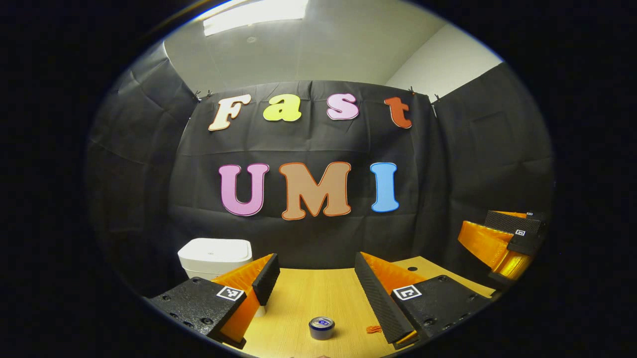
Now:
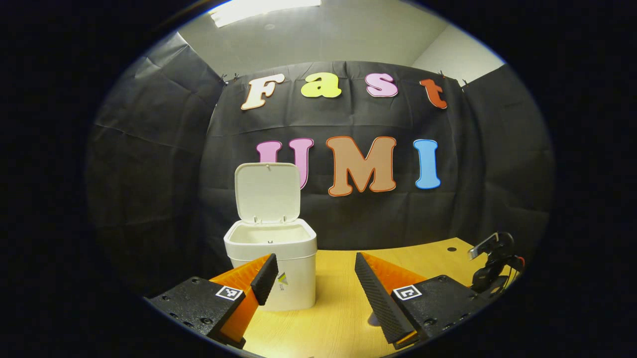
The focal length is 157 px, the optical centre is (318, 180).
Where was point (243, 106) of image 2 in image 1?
[210, 127]
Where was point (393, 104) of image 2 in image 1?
[351, 127]
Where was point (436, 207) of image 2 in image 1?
[395, 229]
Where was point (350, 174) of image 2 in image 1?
[302, 199]
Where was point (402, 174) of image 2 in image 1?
[357, 198]
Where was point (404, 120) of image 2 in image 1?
[362, 144]
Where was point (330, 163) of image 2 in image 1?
[283, 189]
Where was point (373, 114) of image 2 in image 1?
[329, 139]
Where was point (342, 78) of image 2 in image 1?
[304, 100]
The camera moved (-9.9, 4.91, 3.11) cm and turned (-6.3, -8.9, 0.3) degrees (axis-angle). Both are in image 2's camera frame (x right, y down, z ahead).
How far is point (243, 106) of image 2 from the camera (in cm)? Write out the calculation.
Same point in image 1: (210, 127)
Lens distortion: too large to triangulate
Depth ~ 79.7 cm
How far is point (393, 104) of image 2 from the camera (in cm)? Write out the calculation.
Same point in image 1: (351, 127)
Lens distortion: too large to triangulate
Depth ~ 64.7 cm
